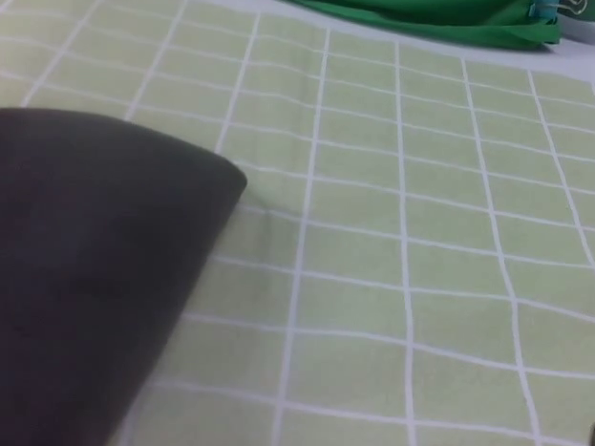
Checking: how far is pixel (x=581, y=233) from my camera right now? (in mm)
444 mm

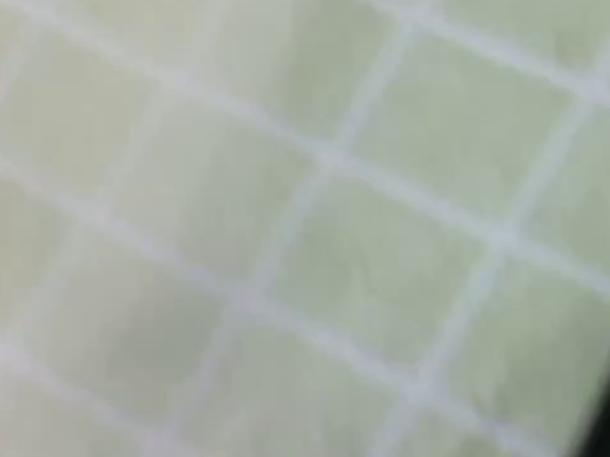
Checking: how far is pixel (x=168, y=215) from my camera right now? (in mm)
297 mm

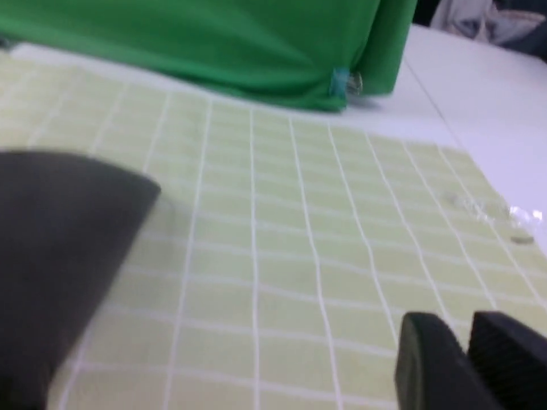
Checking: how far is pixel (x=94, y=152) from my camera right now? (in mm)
461 mm

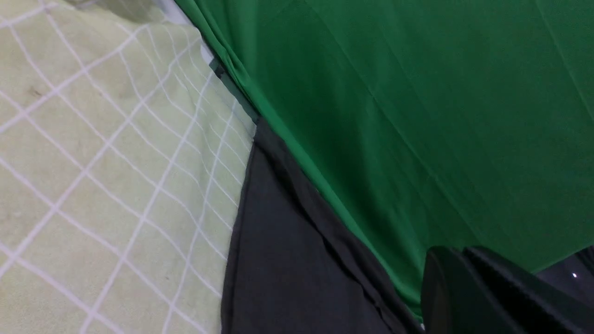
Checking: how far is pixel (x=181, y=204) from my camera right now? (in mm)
339 mm

